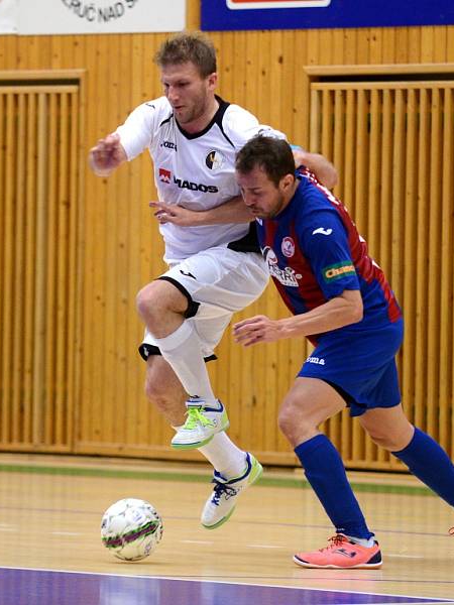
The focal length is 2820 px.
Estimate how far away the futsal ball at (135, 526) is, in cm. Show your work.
Endpoints: (131, 498), (131, 561)
Physical size: about 23.4 cm
Size in pixels = 561 - 498 = 63 px
Depth = focal length * physical size / size in pixels = 2820 * 23.4 / 63 = 1047.4 cm
